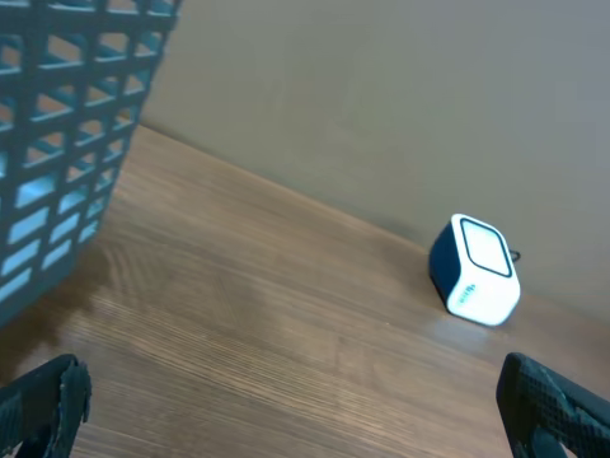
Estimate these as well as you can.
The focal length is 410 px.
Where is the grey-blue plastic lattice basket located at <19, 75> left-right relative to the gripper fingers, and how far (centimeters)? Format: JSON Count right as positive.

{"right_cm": -9.7}

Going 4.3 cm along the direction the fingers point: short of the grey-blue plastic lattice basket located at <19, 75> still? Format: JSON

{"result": true}

